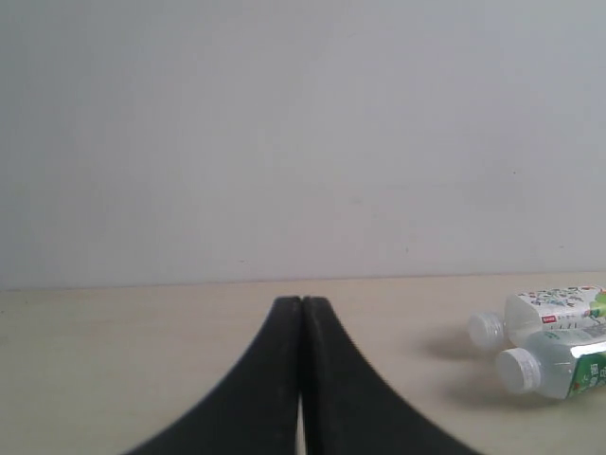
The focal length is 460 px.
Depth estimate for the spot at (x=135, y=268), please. That's 69.3 cm.
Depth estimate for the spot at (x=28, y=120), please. That's 61.6 cm.
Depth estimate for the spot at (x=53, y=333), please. That's 58.1 cm.
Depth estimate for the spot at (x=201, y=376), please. That's 49.7 cm.
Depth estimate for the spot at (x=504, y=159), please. That's 68.0 cm.
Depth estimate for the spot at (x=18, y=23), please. That's 57.7 cm.
